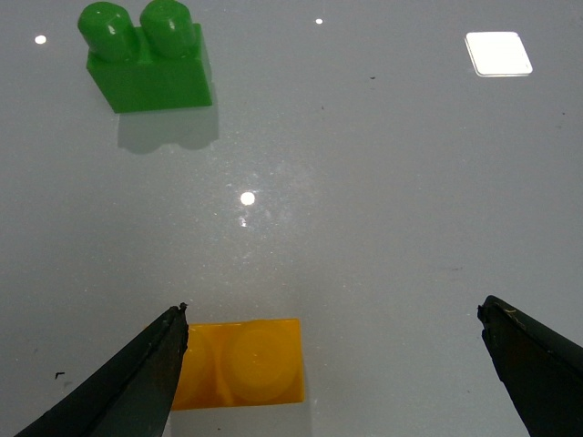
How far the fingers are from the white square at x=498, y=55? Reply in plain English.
Distance from the fingertips to the white square at x=498, y=55: 26.7 cm.
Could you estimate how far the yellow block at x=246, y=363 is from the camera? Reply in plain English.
The camera sees the yellow block at x=246, y=363 at a depth of 11.9 cm.
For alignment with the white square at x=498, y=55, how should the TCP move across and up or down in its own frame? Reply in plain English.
To line the gripper up with the white square at x=498, y=55 in its own frame, it should move 14.6 cm to the right and 4.4 cm up.
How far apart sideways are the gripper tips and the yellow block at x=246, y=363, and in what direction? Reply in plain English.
Lining my fingers up with the yellow block at x=246, y=363 takes a sideways move of 2.4 cm to the left.
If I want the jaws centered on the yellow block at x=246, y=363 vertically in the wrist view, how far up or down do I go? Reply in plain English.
In the gripper's frame, the yellow block at x=246, y=363 sits relative to its pointing line, up or down, at 3.0 cm down.
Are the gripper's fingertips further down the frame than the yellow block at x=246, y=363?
No.
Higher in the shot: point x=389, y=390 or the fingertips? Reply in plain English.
The fingertips are higher in the shot.
